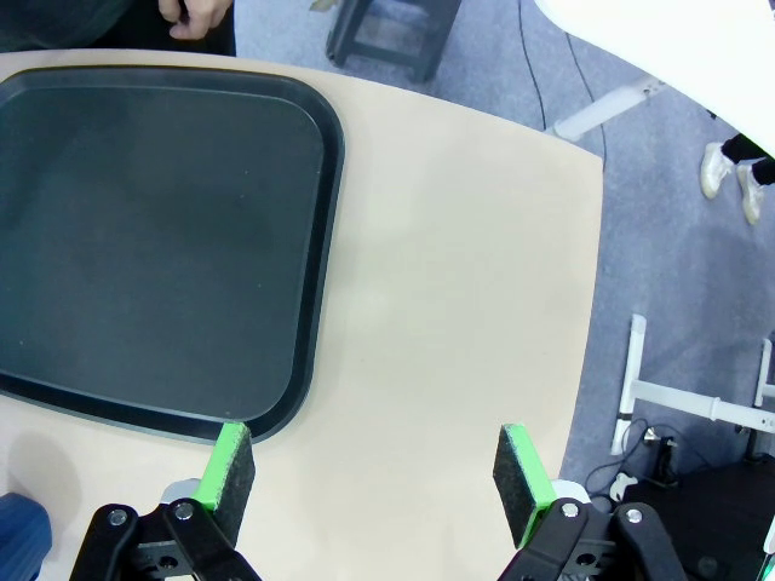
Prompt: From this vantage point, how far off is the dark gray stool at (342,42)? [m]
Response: ~1.023 m

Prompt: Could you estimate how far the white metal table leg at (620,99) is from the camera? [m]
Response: ~0.617 m

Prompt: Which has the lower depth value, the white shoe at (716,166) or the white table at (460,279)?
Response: The white table

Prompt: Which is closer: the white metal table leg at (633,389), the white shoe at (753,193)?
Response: The white metal table leg

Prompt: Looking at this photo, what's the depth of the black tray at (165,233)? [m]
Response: ~0.286 m

